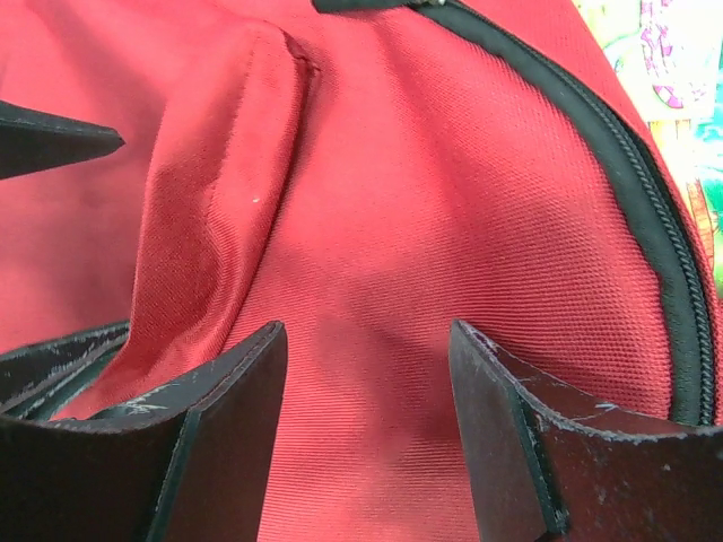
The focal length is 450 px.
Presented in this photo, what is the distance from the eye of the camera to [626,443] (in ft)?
0.149

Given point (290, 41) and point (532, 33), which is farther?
point (290, 41)

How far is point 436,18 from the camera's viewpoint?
0.137 meters

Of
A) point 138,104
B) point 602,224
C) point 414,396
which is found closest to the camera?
point 602,224

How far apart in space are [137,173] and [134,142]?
0.015 m

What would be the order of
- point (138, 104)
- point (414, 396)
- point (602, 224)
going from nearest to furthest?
point (602, 224) < point (414, 396) < point (138, 104)

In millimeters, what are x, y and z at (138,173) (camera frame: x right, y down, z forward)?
(-114, -52, 217)

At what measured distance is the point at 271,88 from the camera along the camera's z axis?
0.166m

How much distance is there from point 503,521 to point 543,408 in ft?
0.094

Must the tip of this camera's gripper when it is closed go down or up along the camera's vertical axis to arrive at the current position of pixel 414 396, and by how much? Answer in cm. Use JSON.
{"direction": "down", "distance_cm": 2.6}

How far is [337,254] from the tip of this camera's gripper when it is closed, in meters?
0.037

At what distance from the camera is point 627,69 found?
0.138 metres

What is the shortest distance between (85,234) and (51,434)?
0.229 m

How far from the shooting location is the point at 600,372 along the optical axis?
11.1cm

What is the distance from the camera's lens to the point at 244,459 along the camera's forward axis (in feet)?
0.325

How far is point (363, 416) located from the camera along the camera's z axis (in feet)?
0.570

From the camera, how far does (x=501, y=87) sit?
123 mm

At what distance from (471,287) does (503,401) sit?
0.195ft

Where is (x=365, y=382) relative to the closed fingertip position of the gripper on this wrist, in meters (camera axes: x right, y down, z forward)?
(-0.001, 0.023, 0.024)

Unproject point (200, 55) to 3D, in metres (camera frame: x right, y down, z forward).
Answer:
(-0.065, -0.085, 0.168)

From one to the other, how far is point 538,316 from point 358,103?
99mm

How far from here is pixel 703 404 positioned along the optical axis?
10.2 cm

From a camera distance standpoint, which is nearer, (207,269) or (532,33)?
(532,33)

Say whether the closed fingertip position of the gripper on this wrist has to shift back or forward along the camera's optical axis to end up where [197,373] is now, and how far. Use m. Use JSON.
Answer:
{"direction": "back", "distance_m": 0.052}

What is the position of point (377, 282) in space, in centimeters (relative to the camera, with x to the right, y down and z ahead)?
(0.3, 0.2, 16.5)

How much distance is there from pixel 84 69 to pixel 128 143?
0.042m
